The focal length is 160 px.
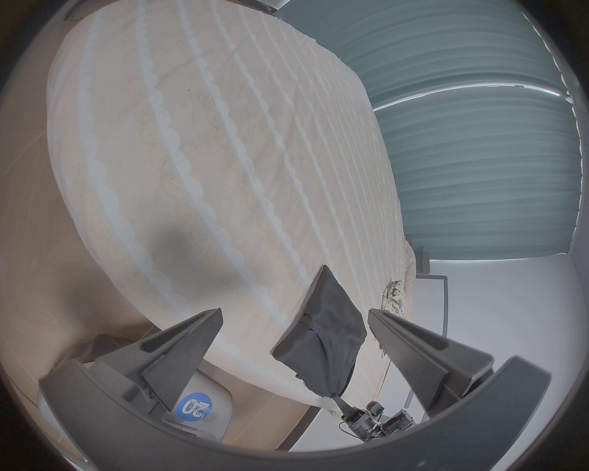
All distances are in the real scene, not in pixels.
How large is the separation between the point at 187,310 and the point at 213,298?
0.095 feet

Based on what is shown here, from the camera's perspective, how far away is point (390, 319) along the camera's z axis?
7.1 centimetres

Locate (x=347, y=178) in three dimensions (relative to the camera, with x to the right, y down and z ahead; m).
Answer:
(0.142, -0.153, 0.401)

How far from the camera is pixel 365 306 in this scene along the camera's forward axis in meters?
0.478

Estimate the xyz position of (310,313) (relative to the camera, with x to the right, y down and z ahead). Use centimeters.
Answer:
(2.6, 11.9, 22.9)

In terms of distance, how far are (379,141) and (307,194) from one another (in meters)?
0.963

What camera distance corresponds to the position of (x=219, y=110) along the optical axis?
0.153 metres

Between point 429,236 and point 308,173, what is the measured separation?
196.2 cm

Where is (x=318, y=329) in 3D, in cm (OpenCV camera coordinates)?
(3.7, 14.2, 21.9)

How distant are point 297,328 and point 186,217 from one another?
0.208 m

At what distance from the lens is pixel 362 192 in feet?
1.584

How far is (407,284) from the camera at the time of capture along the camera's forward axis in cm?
109.9

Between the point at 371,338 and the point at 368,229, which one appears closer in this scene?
the point at 368,229

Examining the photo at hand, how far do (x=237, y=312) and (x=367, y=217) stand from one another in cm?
48.4

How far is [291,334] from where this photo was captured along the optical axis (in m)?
0.211

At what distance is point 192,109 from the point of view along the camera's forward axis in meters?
0.129

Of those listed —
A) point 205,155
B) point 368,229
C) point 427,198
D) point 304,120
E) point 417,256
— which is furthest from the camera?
point 417,256

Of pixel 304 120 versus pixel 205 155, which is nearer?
pixel 205 155

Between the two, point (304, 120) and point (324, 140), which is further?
point (324, 140)

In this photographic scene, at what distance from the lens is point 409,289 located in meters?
1.061

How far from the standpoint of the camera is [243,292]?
0.576 ft

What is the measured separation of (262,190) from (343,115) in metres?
0.463

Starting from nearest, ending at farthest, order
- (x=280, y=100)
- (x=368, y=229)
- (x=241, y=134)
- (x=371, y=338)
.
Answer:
(x=241, y=134) < (x=280, y=100) < (x=368, y=229) < (x=371, y=338)
